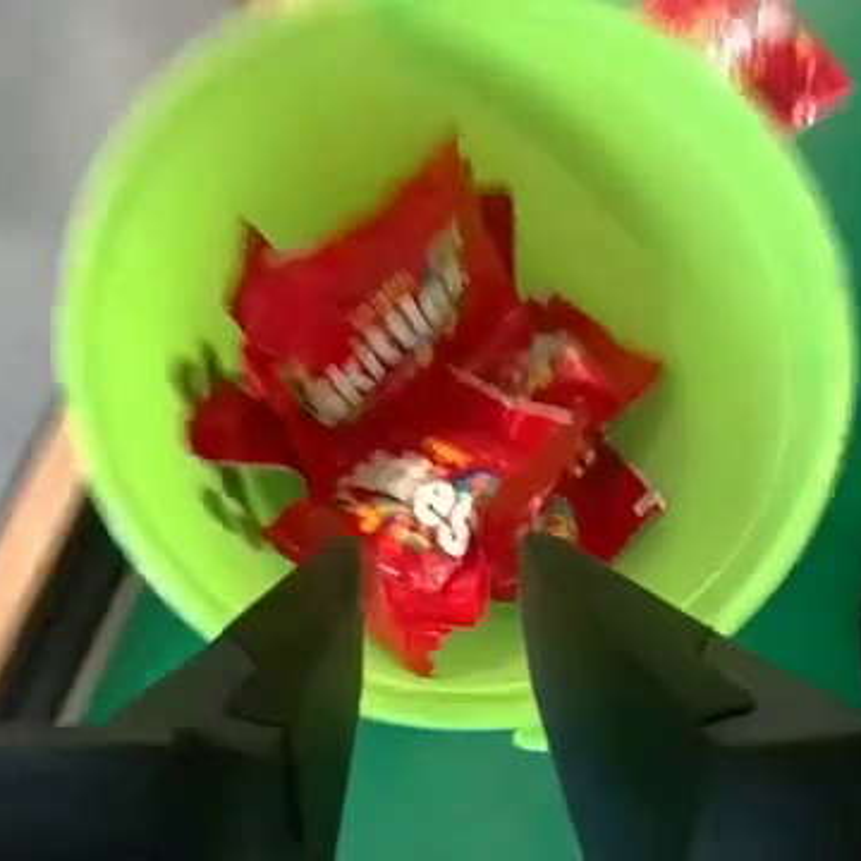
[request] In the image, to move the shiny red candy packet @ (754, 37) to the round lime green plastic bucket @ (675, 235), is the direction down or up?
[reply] down
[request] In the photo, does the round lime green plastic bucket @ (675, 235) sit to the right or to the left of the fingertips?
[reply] right
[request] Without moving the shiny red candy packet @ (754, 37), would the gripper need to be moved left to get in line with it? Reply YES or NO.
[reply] NO
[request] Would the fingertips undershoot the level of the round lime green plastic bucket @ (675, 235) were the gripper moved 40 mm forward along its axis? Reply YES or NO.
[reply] YES
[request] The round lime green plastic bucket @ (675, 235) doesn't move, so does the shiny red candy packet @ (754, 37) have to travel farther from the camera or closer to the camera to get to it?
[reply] closer
